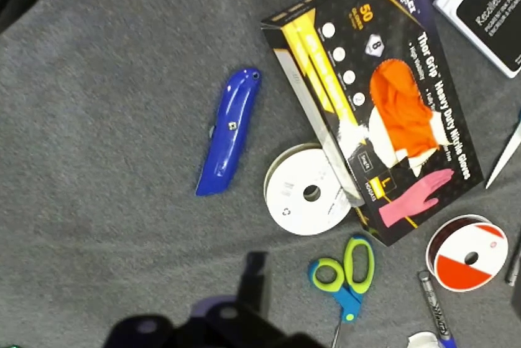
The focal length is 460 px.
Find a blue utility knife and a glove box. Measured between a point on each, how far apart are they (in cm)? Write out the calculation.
Blue utility knife: pixel (229, 133), depth ≈ 45.6 cm
Glove box: pixel (381, 114), depth ≈ 41.9 cm
Gap across the image ≈ 14.7 cm
Depth gap = 45.6 - 41.9 = 3.7 cm
Distance = √(gap across the image² + depth gap²) = √(14.7² + 3.7²) = 15.2 cm
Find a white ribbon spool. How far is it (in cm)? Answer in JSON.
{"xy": [293, 189], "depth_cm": 48.9}
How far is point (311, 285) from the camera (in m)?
0.58
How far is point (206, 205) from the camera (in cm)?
49.8
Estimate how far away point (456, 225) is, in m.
0.56
